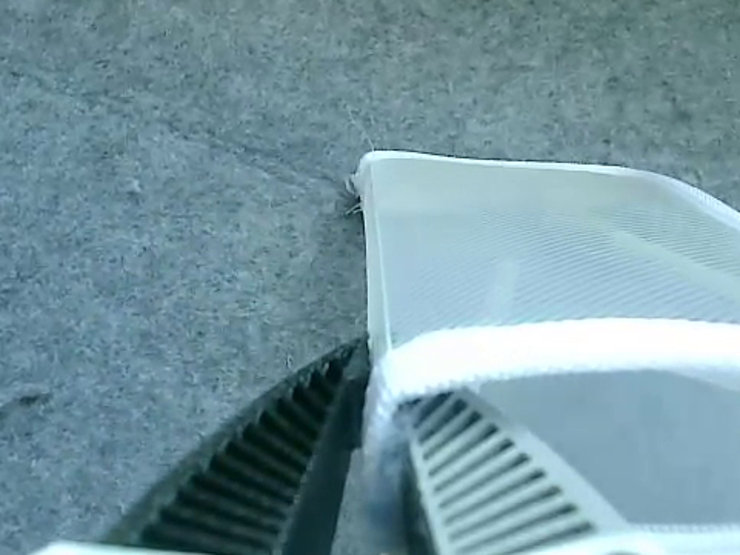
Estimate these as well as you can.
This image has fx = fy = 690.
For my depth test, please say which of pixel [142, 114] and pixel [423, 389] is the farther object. That would be pixel [142, 114].
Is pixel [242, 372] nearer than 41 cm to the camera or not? Yep
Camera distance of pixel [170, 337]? That's 28.8 cm.
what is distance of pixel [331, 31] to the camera About 31.1 cm.
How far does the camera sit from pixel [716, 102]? 30.1 cm or so.
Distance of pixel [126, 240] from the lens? Estimated at 29.6 cm.
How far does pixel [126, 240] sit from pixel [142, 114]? They're about 5.7 cm apart.
